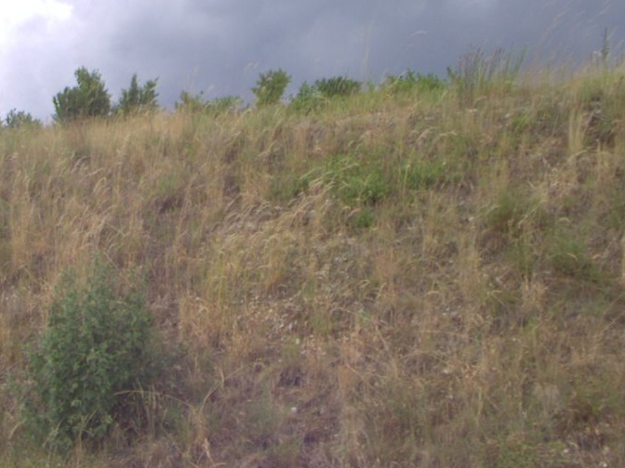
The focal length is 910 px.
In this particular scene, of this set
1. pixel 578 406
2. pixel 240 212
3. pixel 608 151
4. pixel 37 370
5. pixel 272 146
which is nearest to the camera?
pixel 578 406

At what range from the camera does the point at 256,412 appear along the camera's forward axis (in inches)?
246

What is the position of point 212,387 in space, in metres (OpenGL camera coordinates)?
(-0.73, -1.08, -6.61)

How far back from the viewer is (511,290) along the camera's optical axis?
6.93m

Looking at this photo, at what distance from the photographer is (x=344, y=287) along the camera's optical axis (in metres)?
7.42

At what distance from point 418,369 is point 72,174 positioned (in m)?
5.36

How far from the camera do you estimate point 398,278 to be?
7261 mm

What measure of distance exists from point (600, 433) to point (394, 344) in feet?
5.04

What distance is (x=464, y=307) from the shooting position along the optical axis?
6872 mm

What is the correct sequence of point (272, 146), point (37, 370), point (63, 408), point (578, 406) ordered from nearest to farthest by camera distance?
point (578, 406)
point (63, 408)
point (37, 370)
point (272, 146)

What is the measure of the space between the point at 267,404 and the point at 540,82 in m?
5.90

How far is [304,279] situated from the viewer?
753 cm

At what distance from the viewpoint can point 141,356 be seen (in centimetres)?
687

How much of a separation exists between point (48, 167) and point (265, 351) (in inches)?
177

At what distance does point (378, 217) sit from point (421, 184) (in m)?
0.50

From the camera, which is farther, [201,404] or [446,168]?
[446,168]

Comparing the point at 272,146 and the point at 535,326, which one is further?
the point at 272,146

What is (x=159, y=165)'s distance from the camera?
9.62m

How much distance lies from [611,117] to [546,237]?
2.05m

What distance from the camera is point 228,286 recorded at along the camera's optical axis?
739 cm

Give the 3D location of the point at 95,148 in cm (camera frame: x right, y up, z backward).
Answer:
(-258, 99, -1065)

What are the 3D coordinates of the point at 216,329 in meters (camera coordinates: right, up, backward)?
(-0.76, -0.73, -7.20)

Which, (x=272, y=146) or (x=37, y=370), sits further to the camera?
(x=272, y=146)
